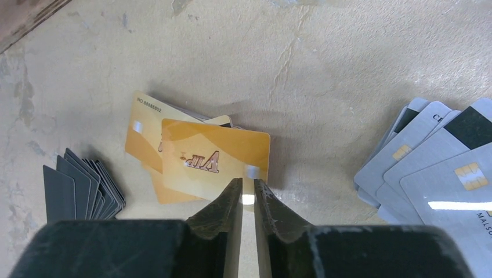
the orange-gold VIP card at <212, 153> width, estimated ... 53 millimeters
